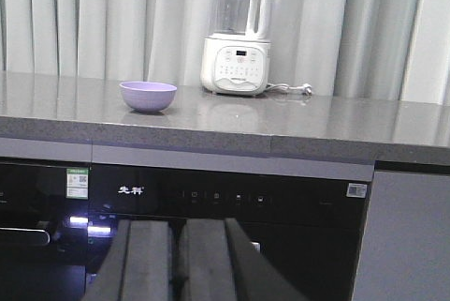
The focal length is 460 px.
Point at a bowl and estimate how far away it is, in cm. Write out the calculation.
Position in the image: (144, 96)
Edge pixels: (123, 97), (173, 97)
Size in pixels = 173 - 123 = 50 px
True size ≈ 11.2 cm
Distance from the camera = focal length * true size / size in pixels = 460 * 11.2 / 50 = 103.0 cm
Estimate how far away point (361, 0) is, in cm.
149.7
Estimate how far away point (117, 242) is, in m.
0.102
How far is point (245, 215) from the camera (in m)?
0.987
